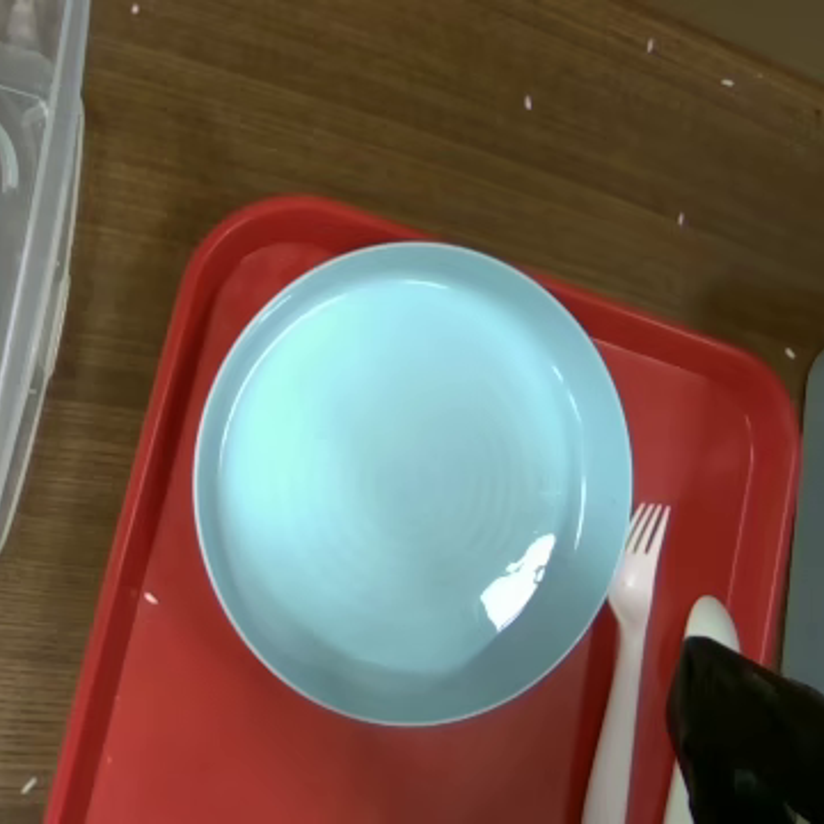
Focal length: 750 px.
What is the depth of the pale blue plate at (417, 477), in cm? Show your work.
True size ≈ 18.6 cm
Edges: (413, 243), (413, 724)
Apparent size = 724 - 243 = 481 px
Distance from the camera = focal length × true size / apparent size = 750 × 18.6 / 481 = 29.0 cm
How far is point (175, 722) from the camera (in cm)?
27.4
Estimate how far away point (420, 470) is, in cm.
30.4
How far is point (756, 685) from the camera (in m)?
0.08
